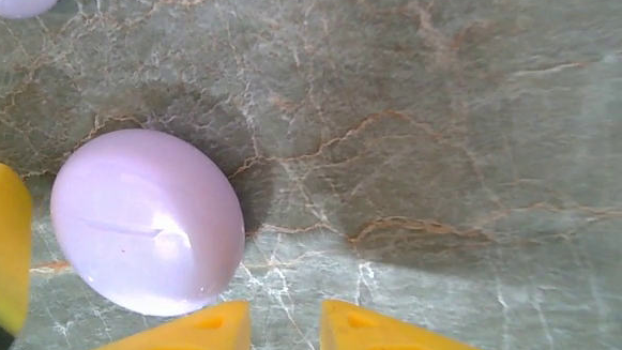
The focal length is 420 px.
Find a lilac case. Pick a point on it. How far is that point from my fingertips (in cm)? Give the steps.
Where the fingertips would meet: at (285, 318), depth ≈ 9.3 cm
Lilac case: at (146, 221), depth ≈ 9.1 cm
Forward = object depth - fingertip depth = 9.1 - 9.3 = -0.2 cm
Right of the fingertips ≈ -3.0 cm
Down from the fingertips ≈ -2.2 cm
Straight-line distance = √(forward² + right² + down²) = √((-0.2)² + (-3.0)² + (-2.2)²) = 3.7 cm
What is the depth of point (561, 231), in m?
0.089
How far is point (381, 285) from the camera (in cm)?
10.7
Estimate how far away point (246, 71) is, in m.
0.094
